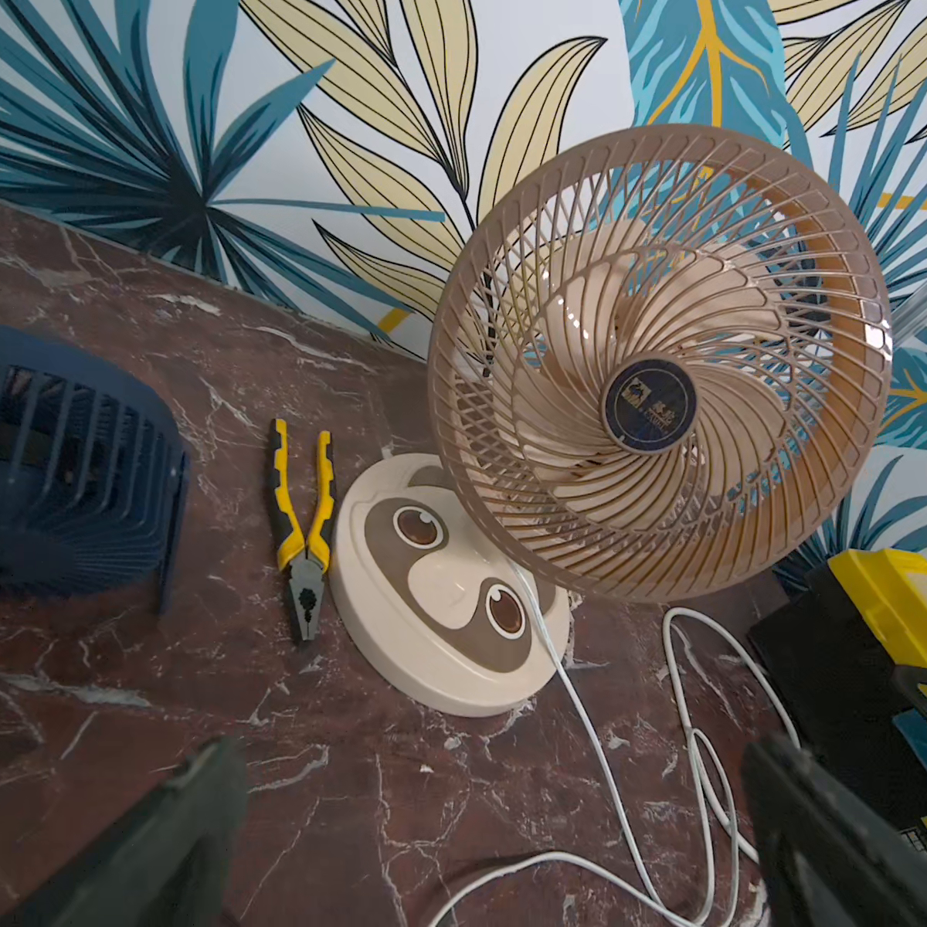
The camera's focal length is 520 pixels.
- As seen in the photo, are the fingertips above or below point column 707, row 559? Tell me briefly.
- The fingertips appear below point column 707, row 559 in the photo.
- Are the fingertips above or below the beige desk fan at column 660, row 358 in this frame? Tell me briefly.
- In the frame, the fingertips are below the beige desk fan at column 660, row 358.
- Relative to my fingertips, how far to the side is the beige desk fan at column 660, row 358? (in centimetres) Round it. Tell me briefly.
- Looks like 9 cm right.
